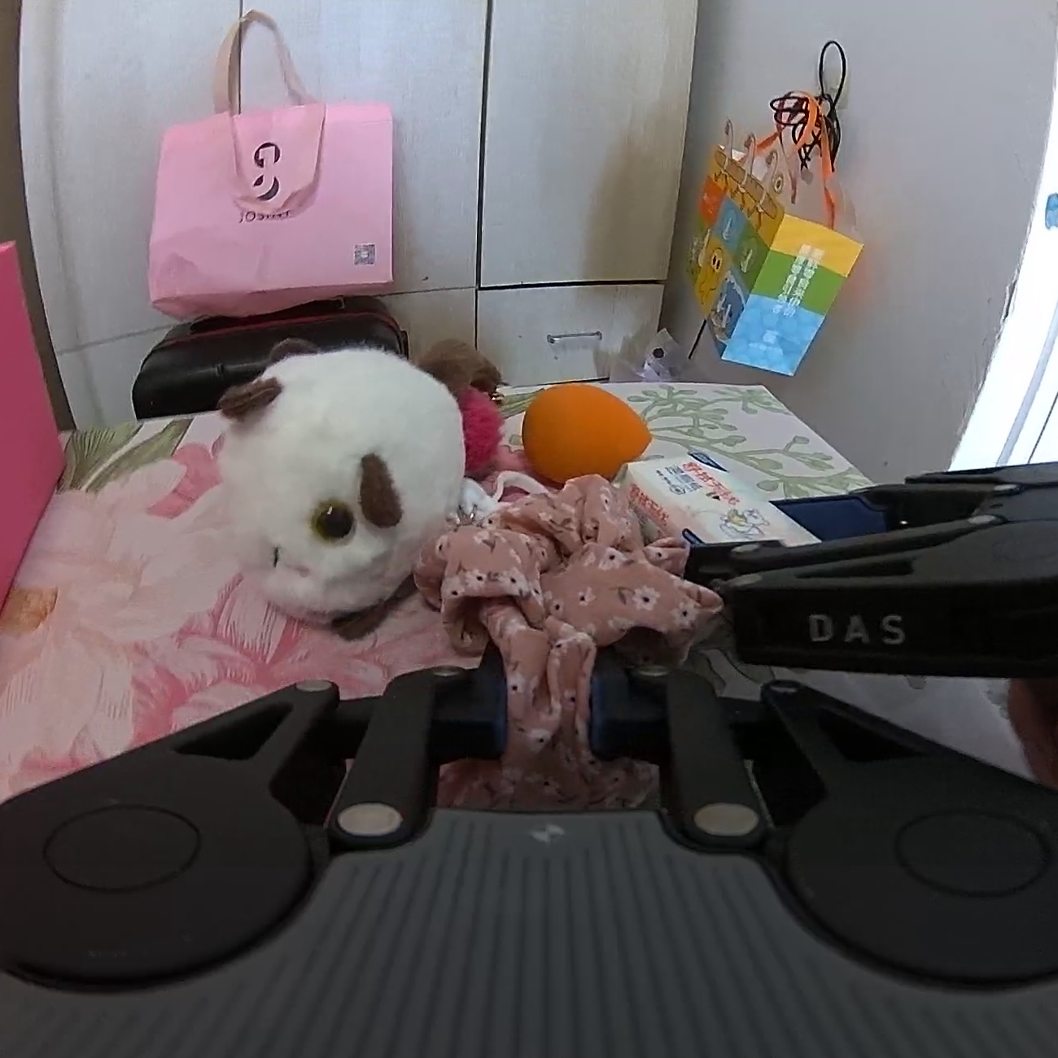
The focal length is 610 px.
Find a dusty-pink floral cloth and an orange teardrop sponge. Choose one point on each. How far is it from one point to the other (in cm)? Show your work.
Dusty-pink floral cloth: pixel (557, 574), depth ≈ 14.3 cm
Orange teardrop sponge: pixel (579, 427), depth ≈ 23.0 cm
Gap in the image plane ≈ 4.7 cm
Depth gap = 23.0 - 14.3 = 8.7 cm
Straight-line distance = √(gap in the image plane² + depth gap²) = √(4.7² + 8.7²) = 9.9 cm
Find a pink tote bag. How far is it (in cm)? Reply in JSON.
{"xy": [273, 211], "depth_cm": 62.6}
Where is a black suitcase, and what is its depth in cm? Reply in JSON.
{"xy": [213, 354], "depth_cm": 64.2}
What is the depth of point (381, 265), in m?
0.68
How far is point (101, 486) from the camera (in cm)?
21.5
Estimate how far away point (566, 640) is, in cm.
12.3
